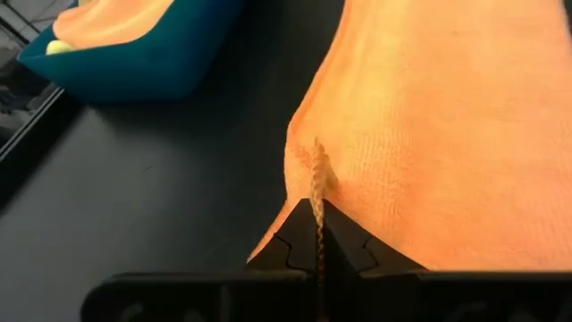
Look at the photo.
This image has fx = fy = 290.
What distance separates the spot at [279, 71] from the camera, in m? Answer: Around 0.251 m
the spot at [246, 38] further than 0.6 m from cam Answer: Nope
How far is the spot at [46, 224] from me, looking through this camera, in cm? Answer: Around 22.3 cm
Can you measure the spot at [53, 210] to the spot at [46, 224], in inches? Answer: Around 0.5 in
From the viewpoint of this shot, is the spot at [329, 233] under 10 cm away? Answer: Yep
